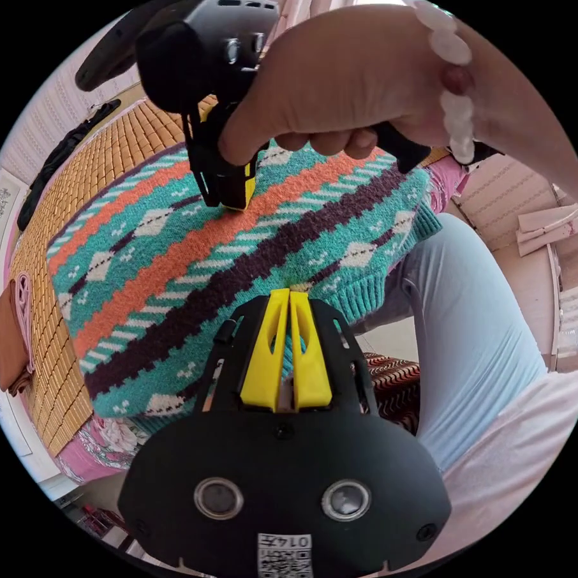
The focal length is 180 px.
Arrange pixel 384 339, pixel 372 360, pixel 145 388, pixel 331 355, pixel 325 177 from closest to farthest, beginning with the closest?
1. pixel 331 355
2. pixel 145 388
3. pixel 325 177
4. pixel 372 360
5. pixel 384 339

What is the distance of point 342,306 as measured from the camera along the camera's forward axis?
18.1 cm

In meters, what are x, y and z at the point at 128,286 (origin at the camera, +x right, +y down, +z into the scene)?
(-0.164, -0.003, 0.140)

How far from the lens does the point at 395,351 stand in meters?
0.79

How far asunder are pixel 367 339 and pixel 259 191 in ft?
2.57

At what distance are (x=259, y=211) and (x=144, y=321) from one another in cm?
16.2

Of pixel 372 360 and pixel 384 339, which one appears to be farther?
pixel 384 339

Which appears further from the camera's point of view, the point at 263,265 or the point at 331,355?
the point at 263,265

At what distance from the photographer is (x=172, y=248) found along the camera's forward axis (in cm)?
15.3

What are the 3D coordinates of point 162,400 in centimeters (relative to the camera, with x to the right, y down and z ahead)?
(-12.1, 10.6, 12.6)

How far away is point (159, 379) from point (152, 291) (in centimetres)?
8.6

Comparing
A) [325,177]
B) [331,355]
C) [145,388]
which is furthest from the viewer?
[325,177]

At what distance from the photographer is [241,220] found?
0.17 m

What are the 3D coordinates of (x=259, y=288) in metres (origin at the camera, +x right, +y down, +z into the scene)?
(-0.027, -0.001, 0.167)

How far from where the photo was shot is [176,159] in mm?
162

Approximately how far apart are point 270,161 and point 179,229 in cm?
12.8

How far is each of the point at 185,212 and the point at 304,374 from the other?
184 millimetres

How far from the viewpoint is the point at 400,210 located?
0.647ft

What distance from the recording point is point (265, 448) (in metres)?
0.04

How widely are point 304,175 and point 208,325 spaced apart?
190mm

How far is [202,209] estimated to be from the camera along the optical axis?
6.37 inches

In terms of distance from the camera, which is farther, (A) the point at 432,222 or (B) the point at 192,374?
(A) the point at 432,222

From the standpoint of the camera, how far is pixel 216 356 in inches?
2.96
